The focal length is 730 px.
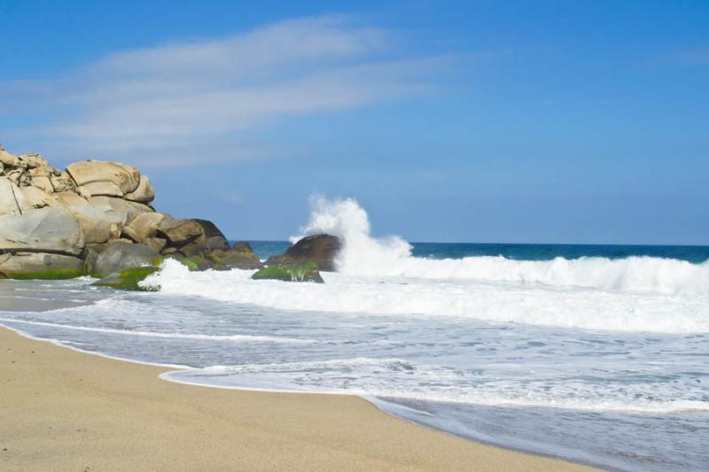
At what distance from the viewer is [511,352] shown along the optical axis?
10203 millimetres

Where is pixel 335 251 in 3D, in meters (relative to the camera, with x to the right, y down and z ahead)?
(-0.88, 0.73, 33.75)

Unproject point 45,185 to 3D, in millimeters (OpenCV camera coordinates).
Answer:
(-12492, -2043, 29719)

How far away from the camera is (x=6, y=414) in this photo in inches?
211

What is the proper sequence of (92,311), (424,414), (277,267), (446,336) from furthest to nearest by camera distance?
(277,267)
(92,311)
(446,336)
(424,414)

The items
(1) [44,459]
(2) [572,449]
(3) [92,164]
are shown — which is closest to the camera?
(1) [44,459]

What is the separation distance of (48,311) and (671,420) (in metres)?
12.3

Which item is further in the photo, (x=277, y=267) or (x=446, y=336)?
(x=277, y=267)

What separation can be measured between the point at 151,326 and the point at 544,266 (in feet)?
76.5

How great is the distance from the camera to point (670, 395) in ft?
23.7

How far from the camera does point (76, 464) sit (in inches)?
166

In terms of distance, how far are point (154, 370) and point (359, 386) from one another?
233 cm

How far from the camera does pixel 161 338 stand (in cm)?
1109

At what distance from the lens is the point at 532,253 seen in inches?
3007

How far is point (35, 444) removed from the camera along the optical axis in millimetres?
4605

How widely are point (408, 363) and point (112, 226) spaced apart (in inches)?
898

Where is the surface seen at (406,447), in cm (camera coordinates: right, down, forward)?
(35, 143, 495)

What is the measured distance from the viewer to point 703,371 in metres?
8.74

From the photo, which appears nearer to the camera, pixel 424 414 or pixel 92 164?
pixel 424 414

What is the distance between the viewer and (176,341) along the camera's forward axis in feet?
35.5

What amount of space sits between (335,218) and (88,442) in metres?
32.2

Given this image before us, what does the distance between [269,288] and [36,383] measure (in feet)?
42.3

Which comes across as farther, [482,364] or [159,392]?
[482,364]
